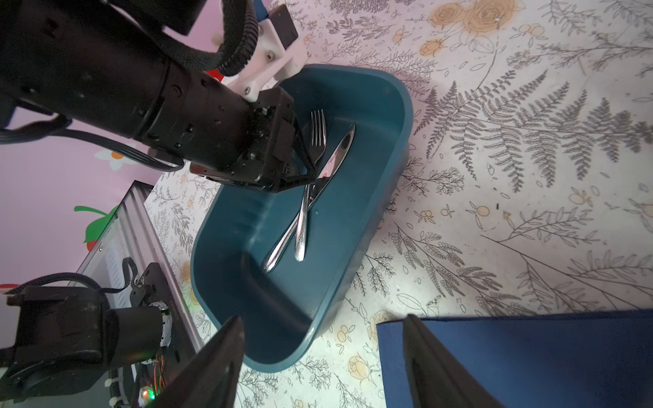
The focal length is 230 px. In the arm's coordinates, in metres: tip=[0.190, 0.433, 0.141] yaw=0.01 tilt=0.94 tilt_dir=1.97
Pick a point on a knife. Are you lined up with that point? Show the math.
Knife: at (332, 166)
Spot straight below the gripper: (388, 311)
Offset right in the image ≈ -0.046 m
Offset up in the image ≈ 0.139 m
Image right, in the arm's axes = (cos(yaw), sin(yaw)) = (cos(0.01), sin(0.01)) = (1.000, 0.010)
Image up, in the arm's axes = (-sin(yaw), cos(yaw)) = (-0.010, 1.000)
Move = offset right × image right + offset up × image up = -0.046 × (1.000, 0.010) + 0.139 × (-0.010, 1.000) = (-0.047, 0.139) m
Goal = tip + move = (0.190, 0.433) + (-0.047, 0.139) = (0.143, 0.572) m
Distance to move = √((-0.047)² + 0.139²) = 0.147 m
Lined up (within 0.02 m)? 0.147 ≥ 0.02, so no
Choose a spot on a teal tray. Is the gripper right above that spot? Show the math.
Teal tray: at (286, 303)
Spot straight below the gripper: (388, 311)
Offset right in the image ≈ -0.105 m
Offset up in the image ≈ 0.006 m
Image right, in the arm's axes = (cos(yaw), sin(yaw)) = (cos(0.01), sin(0.01)) = (1.000, 0.010)
Image up, in the arm's axes = (-sin(yaw), cos(yaw)) = (-0.010, 1.000)
Move = offset right × image right + offset up × image up = -0.105 × (1.000, 0.010) + 0.006 × (-0.010, 1.000) = (-0.105, 0.005) m
Goal = tip + move = (0.190, 0.433) + (-0.105, 0.005) = (0.085, 0.438) m
Distance to move = √((-0.105)² + 0.005²) = 0.105 m
Lined up (within 0.02 m)? 0.105 ≥ 0.02, so no
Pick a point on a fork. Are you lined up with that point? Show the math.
Fork: at (318, 123)
Spot straight below the gripper: (388, 311)
Offset right in the image ≈ -0.059 m
Offset up in the image ≈ 0.196 m
Image right, in the arm's axes = (cos(yaw), sin(yaw)) = (cos(0.01), sin(0.01)) = (1.000, 0.010)
Image up, in the arm's axes = (-sin(yaw), cos(yaw)) = (-0.010, 1.000)
Move = offset right × image right + offset up × image up = -0.059 × (1.000, 0.010) + 0.196 × (-0.010, 1.000) = (-0.061, 0.195) m
Goal = tip + move = (0.190, 0.433) + (-0.061, 0.195) = (0.129, 0.628) m
Distance to move = √((-0.061)² + 0.195²) = 0.204 m
Lined up (within 0.02 m)? 0.204 ≥ 0.02, so no
